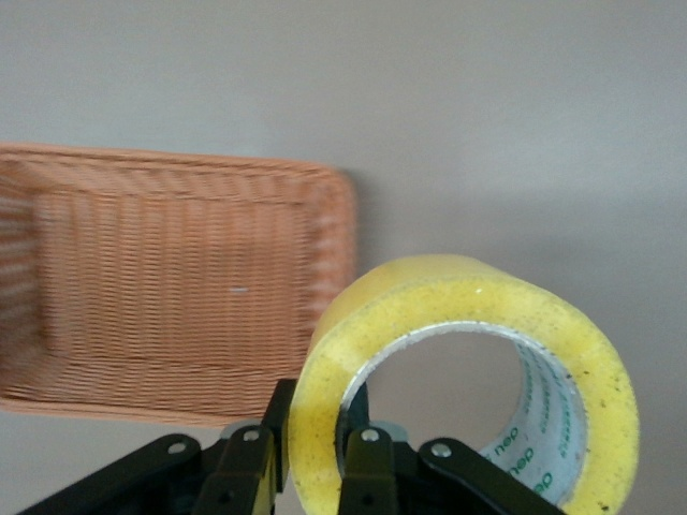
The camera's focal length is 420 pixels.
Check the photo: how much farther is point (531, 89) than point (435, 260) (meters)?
0.230 m
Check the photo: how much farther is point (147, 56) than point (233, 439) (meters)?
0.266 m
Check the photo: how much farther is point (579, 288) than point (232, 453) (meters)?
0.306 m
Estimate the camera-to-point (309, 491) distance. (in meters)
0.135 m
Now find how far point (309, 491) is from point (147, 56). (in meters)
0.403 m
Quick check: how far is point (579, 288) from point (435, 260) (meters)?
0.331 m
